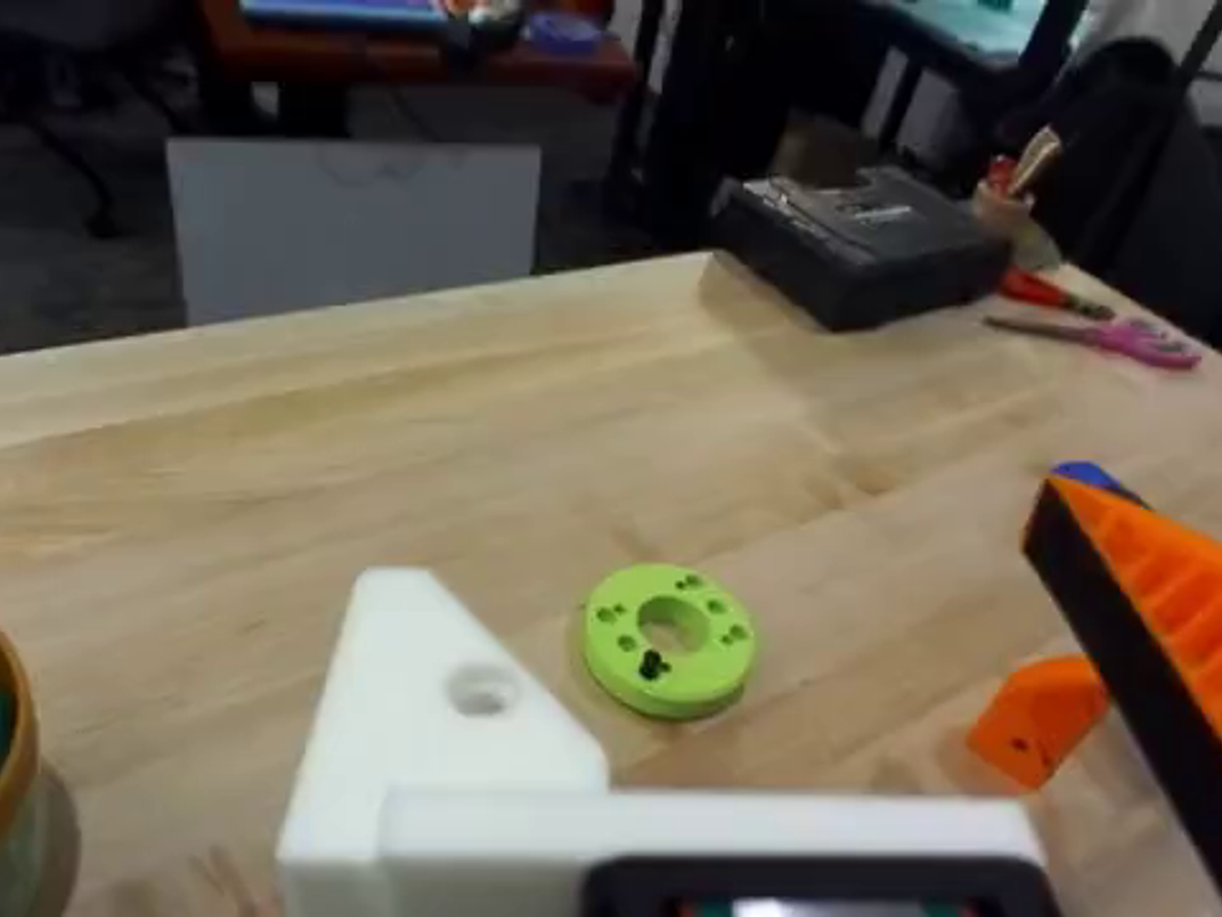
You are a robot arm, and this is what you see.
What's the real length of the black box, longest dimension? Answer in millimetres. No need to be exact.
Answer: about 240 millimetres
